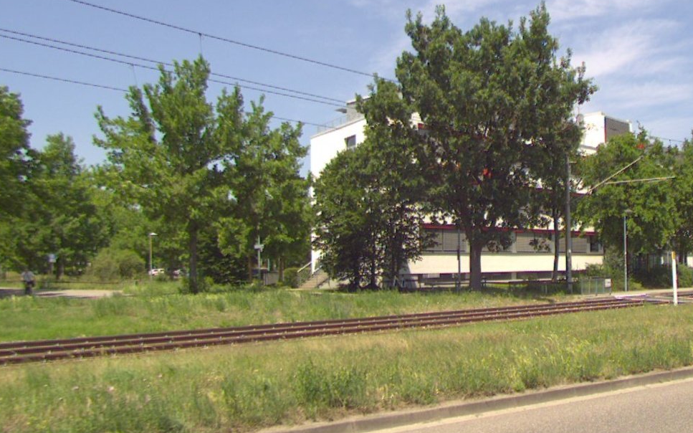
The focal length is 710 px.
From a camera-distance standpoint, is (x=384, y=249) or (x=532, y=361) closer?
(x=532, y=361)

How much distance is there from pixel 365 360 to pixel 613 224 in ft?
125

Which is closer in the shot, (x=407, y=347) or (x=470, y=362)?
(x=470, y=362)

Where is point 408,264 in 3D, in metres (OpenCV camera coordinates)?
(4.01, 2.97, 45.51)

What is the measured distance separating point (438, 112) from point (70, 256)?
4675 centimetres

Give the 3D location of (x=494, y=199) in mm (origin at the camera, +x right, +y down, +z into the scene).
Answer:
(7165, -796, 33744)

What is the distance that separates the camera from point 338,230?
37228 millimetres

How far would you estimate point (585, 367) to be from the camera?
8175 millimetres

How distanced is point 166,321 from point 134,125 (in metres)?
17.3

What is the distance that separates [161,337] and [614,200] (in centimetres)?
2824

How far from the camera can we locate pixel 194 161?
114ft

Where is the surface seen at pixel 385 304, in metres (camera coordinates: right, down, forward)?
(1.44, 3.08, 25.70)

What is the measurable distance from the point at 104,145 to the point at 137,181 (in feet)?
13.5

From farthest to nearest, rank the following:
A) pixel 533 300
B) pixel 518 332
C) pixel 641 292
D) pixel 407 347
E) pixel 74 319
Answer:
pixel 641 292 > pixel 533 300 > pixel 74 319 > pixel 518 332 > pixel 407 347

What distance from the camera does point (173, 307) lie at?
22331mm

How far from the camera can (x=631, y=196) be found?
4298cm

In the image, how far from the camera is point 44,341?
16.8m

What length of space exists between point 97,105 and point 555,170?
73.0 ft

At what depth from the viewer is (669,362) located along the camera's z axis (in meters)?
8.99

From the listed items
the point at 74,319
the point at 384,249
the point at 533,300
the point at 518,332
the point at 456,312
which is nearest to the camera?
the point at 518,332

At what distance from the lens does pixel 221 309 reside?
22683 mm

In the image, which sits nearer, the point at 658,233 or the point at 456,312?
the point at 456,312

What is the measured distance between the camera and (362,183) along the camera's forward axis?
34.4 meters
